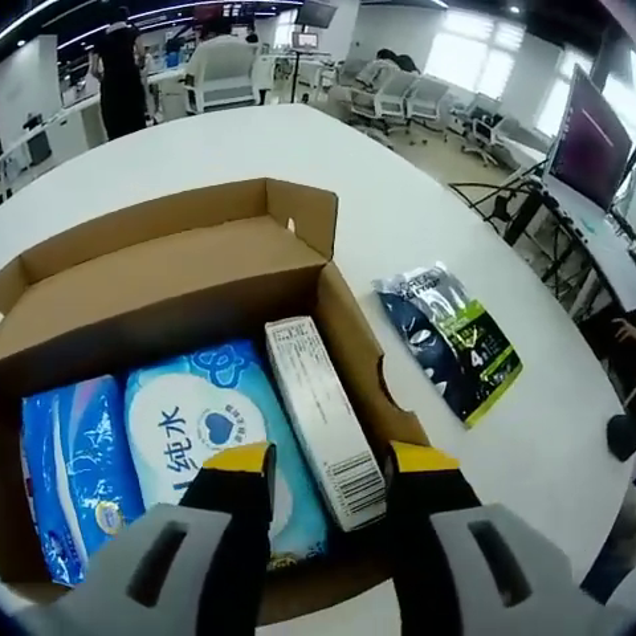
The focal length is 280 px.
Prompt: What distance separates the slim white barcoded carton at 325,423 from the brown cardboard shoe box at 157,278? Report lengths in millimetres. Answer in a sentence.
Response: The brown cardboard shoe box at 157,278 lies at a distance from the slim white barcoded carton at 325,423 of about 125 millimeters.

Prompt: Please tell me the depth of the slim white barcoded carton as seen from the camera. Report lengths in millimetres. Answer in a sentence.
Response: The camera sees the slim white barcoded carton at a depth of 127 millimeters.

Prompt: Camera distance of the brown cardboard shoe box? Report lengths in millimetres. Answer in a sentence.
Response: Measured from the camera, the brown cardboard shoe box is 142 millimeters away.

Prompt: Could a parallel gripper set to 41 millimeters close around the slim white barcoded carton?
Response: Yes

